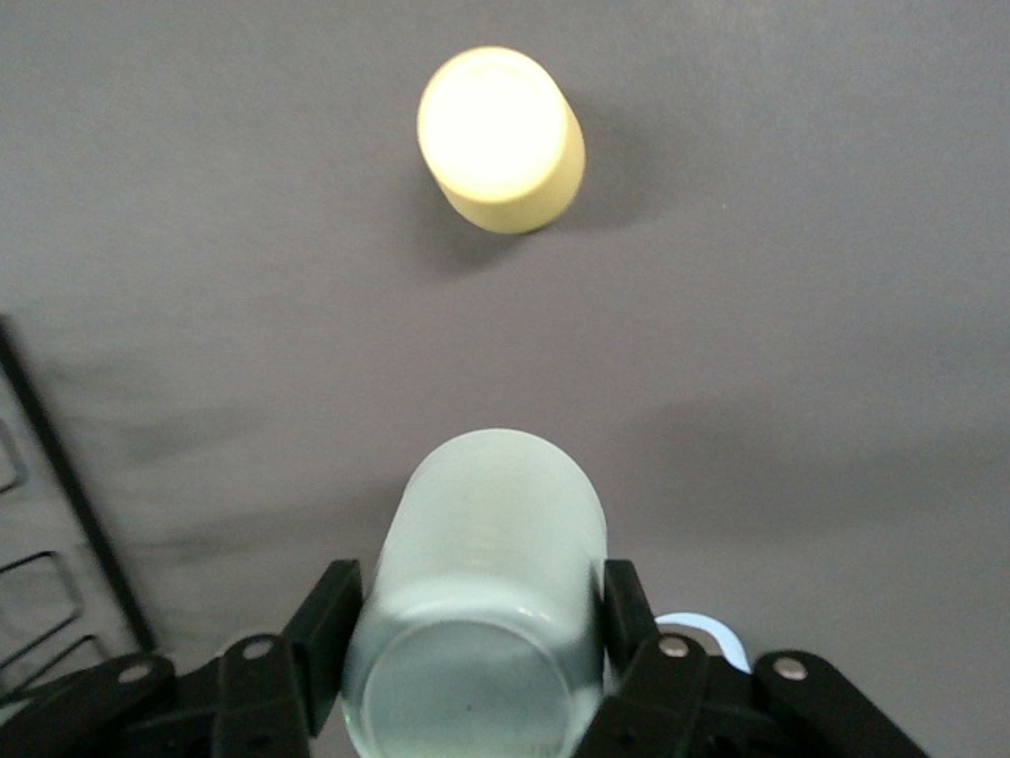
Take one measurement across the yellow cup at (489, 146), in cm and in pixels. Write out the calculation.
Real span ≈ 5.8 cm
Edge pixels: (434, 180), (565, 101)
Apparent span = sqrt((565 - 434)^2 + (180 - 101)^2) = 153 px
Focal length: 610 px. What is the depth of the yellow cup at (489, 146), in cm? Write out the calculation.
Distance from the camera = focal length * real span / apparent span = 610 * 5.8 / 153 = 23.1 cm
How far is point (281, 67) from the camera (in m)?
0.309
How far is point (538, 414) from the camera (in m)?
0.339
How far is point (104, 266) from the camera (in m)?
0.336
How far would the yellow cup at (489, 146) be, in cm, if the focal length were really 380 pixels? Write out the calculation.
Distance from the camera = focal length * real span / apparent span = 380 * 5.8 / 153 = 14.4 cm
